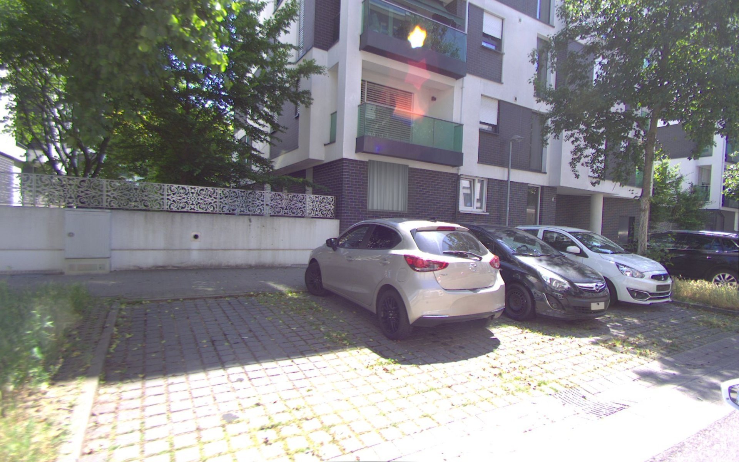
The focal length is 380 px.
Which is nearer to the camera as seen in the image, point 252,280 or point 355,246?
point 355,246

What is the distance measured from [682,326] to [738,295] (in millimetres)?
2746

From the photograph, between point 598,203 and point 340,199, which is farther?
point 598,203

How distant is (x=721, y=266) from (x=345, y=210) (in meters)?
9.87

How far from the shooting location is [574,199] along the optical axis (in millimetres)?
19304

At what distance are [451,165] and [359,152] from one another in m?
3.63

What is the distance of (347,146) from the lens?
11.0 meters

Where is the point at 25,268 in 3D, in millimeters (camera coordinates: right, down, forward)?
(-6952, 665, 7597)

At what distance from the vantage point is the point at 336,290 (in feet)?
20.3

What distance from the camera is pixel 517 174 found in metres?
14.8

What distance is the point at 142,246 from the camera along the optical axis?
8650 millimetres

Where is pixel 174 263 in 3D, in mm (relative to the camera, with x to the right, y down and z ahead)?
(-4684, 663, 8949)

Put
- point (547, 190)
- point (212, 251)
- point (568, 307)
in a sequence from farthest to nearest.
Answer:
point (547, 190), point (212, 251), point (568, 307)

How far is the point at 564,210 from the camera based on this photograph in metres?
19.2

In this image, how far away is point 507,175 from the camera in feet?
47.7

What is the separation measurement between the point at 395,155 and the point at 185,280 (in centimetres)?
708

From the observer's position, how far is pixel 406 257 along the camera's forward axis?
4609 mm

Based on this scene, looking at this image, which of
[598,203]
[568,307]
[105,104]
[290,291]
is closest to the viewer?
[105,104]

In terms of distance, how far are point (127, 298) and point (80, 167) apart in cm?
952

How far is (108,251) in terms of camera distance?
8.30 metres

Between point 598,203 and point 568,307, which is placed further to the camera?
point 598,203

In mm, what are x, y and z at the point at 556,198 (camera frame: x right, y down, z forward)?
(9277, -1720, 19096)

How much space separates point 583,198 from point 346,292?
17837mm
